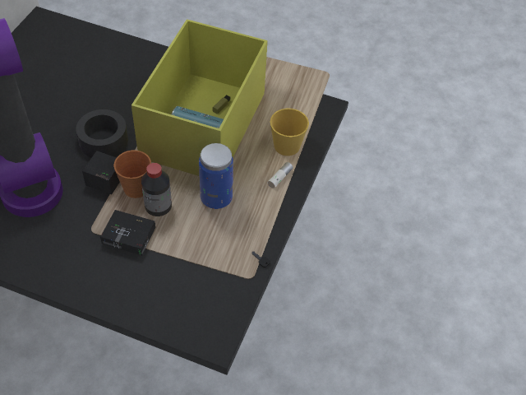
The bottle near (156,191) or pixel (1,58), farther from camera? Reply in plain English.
Of the pair the bottle near (156,191) and pixel (1,58), the one farther out is the bottle near (156,191).
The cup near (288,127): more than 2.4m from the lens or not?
No
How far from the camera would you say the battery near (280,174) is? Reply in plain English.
The distance between the camera and the battery near (280,174) comes out to 1.63m.
